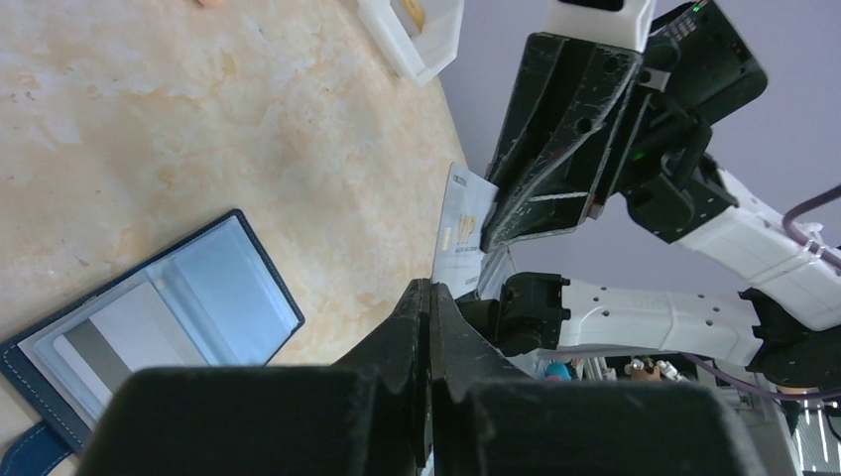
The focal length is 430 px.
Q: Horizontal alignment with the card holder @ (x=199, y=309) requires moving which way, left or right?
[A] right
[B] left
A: B
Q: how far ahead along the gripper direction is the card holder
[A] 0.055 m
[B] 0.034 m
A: A
